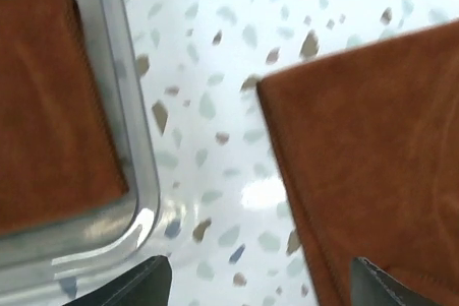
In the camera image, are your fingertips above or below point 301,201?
Below.
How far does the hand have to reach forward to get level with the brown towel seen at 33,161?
Roughly 12.7 cm.
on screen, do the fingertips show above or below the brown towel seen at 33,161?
Below.
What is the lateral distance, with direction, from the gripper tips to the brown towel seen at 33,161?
16.6 cm to the left.
